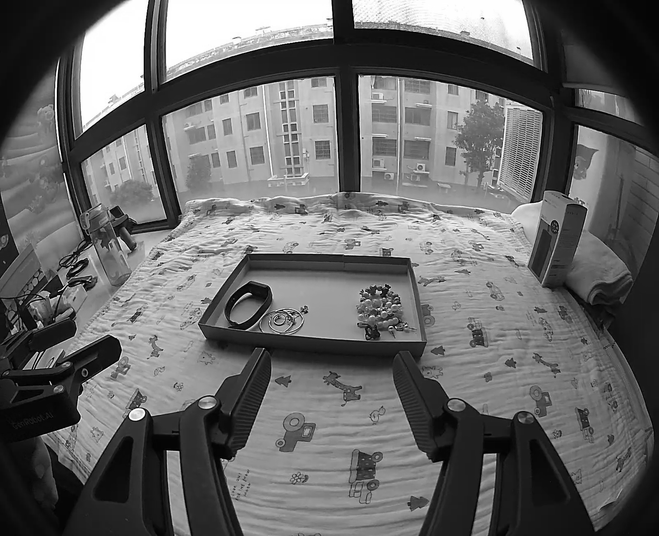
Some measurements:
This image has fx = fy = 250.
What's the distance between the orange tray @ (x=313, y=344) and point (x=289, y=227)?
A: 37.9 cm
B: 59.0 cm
A

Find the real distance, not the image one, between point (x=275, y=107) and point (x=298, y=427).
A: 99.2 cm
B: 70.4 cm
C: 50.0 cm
B

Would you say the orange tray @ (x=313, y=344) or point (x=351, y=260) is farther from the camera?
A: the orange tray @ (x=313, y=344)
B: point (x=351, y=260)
B

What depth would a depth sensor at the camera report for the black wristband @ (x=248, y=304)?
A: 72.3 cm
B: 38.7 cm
B

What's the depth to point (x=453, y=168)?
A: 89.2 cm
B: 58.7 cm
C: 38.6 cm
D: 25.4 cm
B

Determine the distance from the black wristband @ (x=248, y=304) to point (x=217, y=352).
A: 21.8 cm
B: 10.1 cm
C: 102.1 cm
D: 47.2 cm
B

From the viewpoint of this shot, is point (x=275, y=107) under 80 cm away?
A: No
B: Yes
B

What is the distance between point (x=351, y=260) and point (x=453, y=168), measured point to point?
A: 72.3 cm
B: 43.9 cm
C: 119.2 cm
B

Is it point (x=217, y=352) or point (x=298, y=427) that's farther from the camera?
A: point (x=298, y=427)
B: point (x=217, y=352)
B

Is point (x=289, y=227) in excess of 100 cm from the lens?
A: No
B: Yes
A

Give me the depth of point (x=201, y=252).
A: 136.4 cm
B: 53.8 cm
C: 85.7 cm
B

